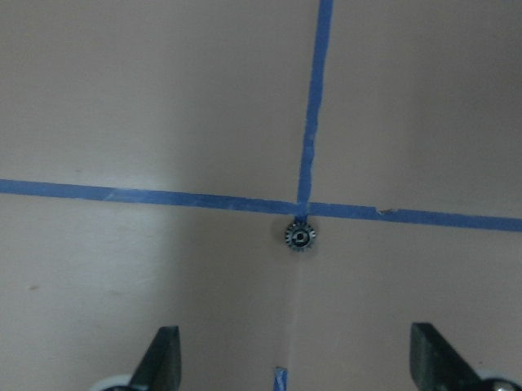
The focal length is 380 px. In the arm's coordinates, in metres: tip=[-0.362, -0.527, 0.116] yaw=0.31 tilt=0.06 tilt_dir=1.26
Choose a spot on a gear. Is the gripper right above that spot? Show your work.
Gear: at (299, 235)
Going straight down, the gripper lands at: (275, 263)
Error right in the picture ≈ 0.017 m
Error up in the picture ≈ 0.022 m
Picture right, in the arm's axes = (cos(yaw), sin(yaw)) = (cos(0.31), sin(0.31)) = (0.952, 0.305)
Picture up, in the arm's axes = (-sin(yaw), cos(yaw)) = (-0.305, 0.952)
Move = error right × picture right + error up × picture up = 0.017 × (0.952, 0.305) + 0.022 × (-0.305, 0.952) = (0.009, 0.026) m
Goal = tip + move = (-0.362, -0.527) + (0.009, 0.026) = (-0.353, -0.501) m
Distance to move = √(0.009² + 0.026²) = 0.028 m
Lined up (within 0.02 m)? 0.028 ≥ 0.02, so no
